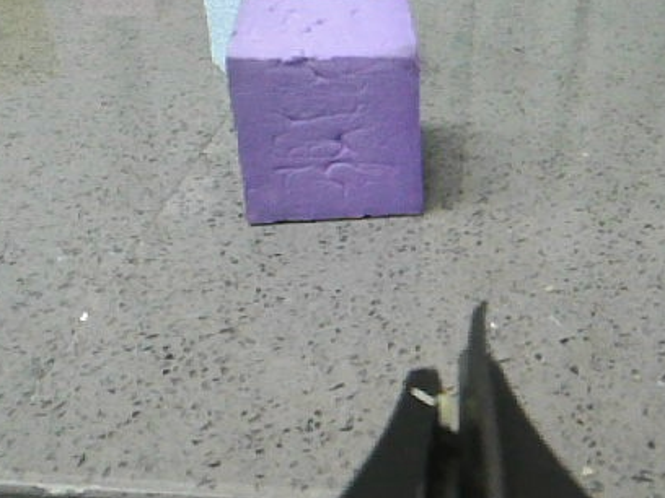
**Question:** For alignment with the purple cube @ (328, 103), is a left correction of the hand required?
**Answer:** Yes

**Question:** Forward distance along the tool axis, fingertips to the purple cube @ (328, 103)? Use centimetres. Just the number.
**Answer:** 14.7

